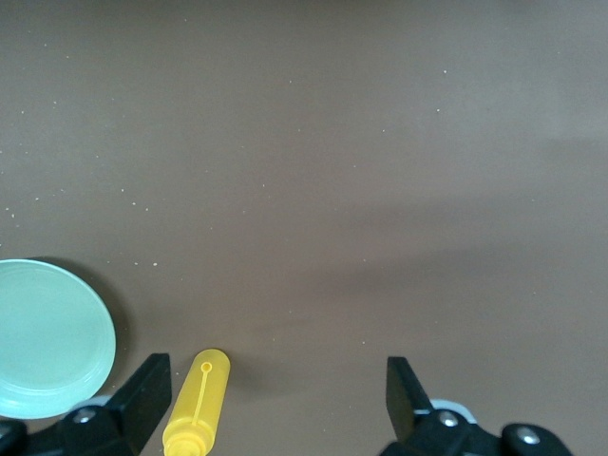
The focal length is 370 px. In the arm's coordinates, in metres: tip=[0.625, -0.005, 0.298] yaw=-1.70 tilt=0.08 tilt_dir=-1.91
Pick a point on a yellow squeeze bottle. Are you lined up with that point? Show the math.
Yellow squeeze bottle: at (188, 436)
Going straight down, the gripper lands at: (276, 246)
Offset right in the image ≈ -0.084 m
Offset up in the image ≈ -0.147 m
Image right, in the arm's axes = (cos(yaw), sin(yaw)) = (cos(-1.70), sin(-1.70)) = (-0.129, -0.992)
Image up, in the arm's axes = (-sin(yaw), cos(yaw)) = (0.992, -0.129)
Move = offset right × image right + offset up × image up = -0.084 × (-0.129, -0.992) + (-0.147) × (0.992, -0.129) = (-0.135, 0.102) m
Goal = tip + move = (0.625, -0.005) + (-0.135, 0.102) = (0.490, 0.097) m
Length of the move = √((-0.135)² + 0.102²) = 0.169 m
Lined up (within 0.02 m)? 0.169 ≥ 0.02, so no
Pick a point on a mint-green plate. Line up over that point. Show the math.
Mint-green plate: at (58, 337)
Going straight down, the gripper lands at: (276, 246)
Offset right in the image ≈ -0.270 m
Offset up in the image ≈ -0.107 m
Image right, in the arm's axes = (cos(yaw), sin(yaw)) = (cos(-1.70), sin(-1.70)) = (-0.129, -0.992)
Image up, in the arm's axes = (-sin(yaw), cos(yaw)) = (0.992, -0.129)
Move = offset right × image right + offset up × image up = -0.270 × (-0.129, -0.992) + (-0.107) × (0.992, -0.129) = (-0.071, 0.282) m
Goal = tip + move = (0.625, -0.005) + (-0.071, 0.282) = (0.554, 0.277) m
Length of the move = √((-0.071)² + 0.282²) = 0.291 m
Lined up before the move (within 0.02 m)? 0.291 ≥ 0.02, so no
